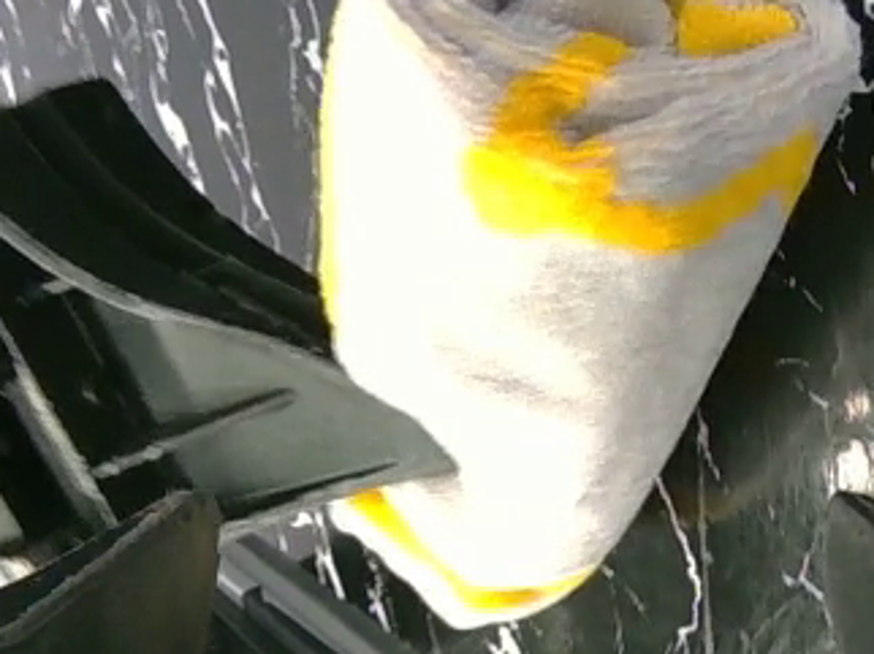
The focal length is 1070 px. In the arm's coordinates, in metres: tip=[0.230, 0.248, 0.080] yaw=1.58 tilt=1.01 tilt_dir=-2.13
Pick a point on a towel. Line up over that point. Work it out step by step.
Towel: at (587, 85)
Where the gripper would land: (835, 397)
Gap right in the picture: about -0.006 m
Gap up in the picture: about 0.057 m
Picture right, in the arm's axes = (cos(yaw), sin(yaw)) = (cos(1.58), sin(1.58)) = (-0.009, 1.000)
Picture up, in the arm's axes = (-sin(yaw), cos(yaw)) = (-1.000, -0.009)
Move = gap right * picture right + gap up * picture up = -0.006 * (-0.009, 1.000) + 0.057 * (-1.000, -0.009) = (-0.057, -0.007) m
Target = tip + move = (0.230, 0.248) + (-0.057, -0.007) = (0.173, 0.241) m
Distance to move = sqrt((-0.057)^2 + (-0.007)^2) = 0.057 m
Lined up before the move (within 0.02 m)? 0.057 >= 0.02, so no
